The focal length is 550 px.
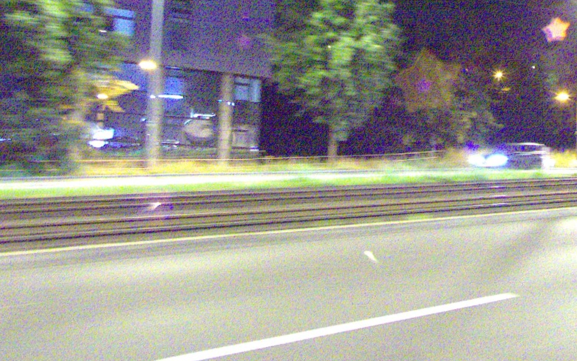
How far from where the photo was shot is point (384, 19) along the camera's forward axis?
1114 inches

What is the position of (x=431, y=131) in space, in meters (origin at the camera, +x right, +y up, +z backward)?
(11.06, 3.62, -41.84)

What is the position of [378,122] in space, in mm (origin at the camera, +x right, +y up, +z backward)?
(7350, 4494, -43961)

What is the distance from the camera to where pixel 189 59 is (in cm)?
3847

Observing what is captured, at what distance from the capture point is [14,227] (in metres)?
8.29

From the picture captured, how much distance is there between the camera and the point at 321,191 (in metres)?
13.2

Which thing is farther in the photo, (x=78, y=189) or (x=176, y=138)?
(x=176, y=138)

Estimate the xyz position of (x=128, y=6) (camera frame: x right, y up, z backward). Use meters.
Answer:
(-10.71, 11.19, -36.60)

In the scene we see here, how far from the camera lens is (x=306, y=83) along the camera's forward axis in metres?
30.0

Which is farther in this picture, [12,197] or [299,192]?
[299,192]

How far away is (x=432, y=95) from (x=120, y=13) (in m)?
22.8

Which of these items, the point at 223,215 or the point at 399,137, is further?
the point at 399,137

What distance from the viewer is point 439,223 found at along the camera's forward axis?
8.81 metres

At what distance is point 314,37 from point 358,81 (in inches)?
197

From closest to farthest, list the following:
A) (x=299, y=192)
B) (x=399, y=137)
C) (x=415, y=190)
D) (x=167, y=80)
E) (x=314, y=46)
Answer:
(x=299, y=192), (x=415, y=190), (x=314, y=46), (x=399, y=137), (x=167, y=80)

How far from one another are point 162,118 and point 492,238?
1321 inches

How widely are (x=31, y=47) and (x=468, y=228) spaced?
2304 centimetres

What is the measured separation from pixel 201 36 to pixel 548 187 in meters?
29.4

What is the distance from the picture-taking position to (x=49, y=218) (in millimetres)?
8539

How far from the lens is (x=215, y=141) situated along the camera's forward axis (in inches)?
1588

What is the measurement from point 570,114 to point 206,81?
36772mm

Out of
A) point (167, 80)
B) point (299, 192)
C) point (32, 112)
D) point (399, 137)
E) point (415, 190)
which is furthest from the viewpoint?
point (167, 80)

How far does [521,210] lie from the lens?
9.88 metres
